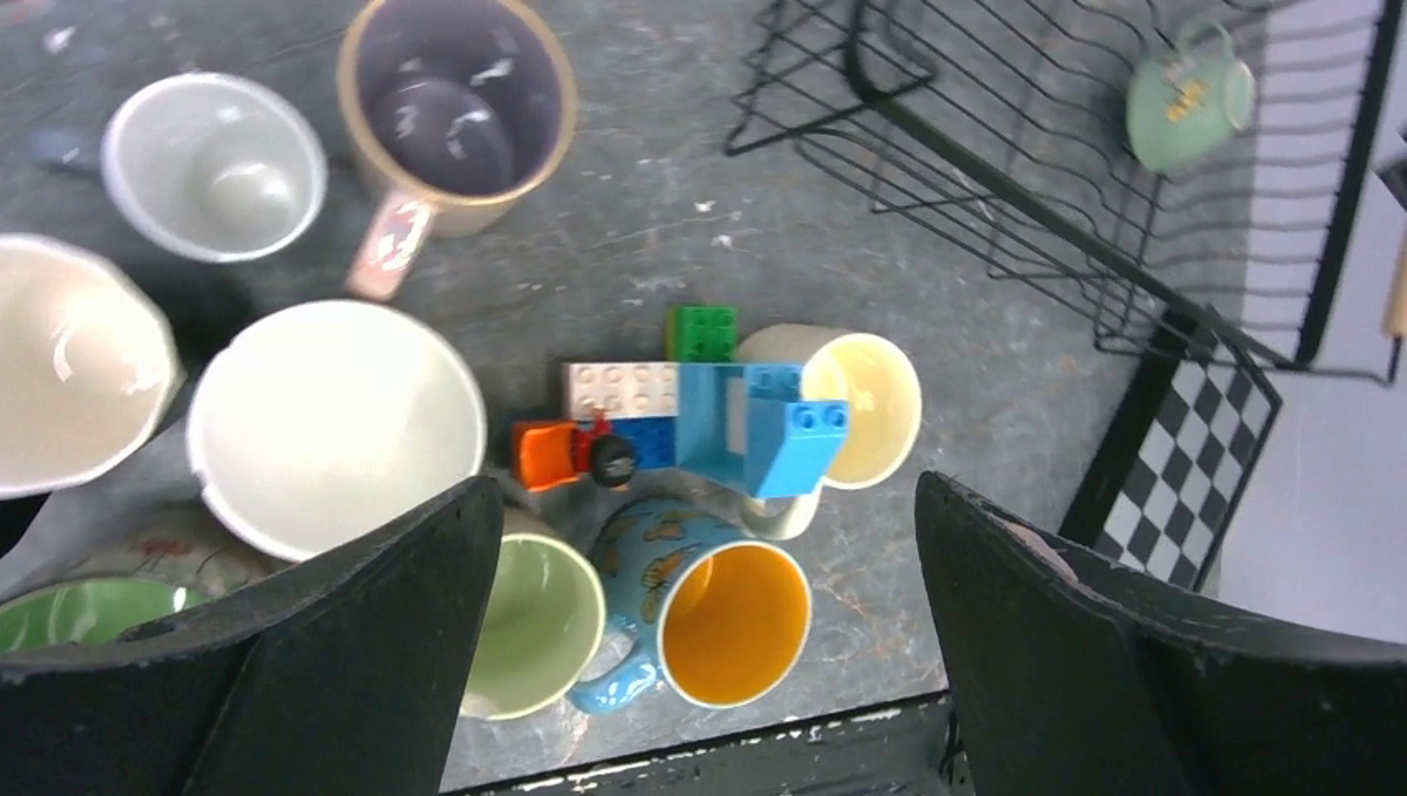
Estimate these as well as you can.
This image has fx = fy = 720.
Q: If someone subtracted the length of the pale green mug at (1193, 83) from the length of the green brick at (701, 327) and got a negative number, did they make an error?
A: no
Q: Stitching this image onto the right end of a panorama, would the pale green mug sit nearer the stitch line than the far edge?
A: no
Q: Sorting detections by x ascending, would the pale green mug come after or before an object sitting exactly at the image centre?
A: after
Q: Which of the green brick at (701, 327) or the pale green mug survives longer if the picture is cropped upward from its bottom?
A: the pale green mug
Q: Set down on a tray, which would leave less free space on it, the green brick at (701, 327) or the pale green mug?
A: the pale green mug
